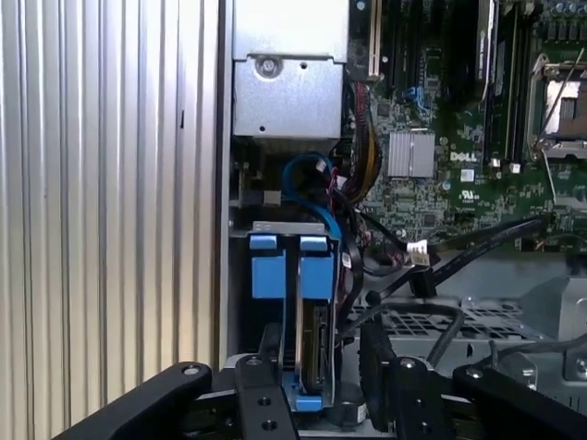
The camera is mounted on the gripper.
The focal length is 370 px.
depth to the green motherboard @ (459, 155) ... 14.0 inches.
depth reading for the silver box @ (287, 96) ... 8.3 inches.
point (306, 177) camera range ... 12.0 inches.
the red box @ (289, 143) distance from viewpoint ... Can't see any red box.
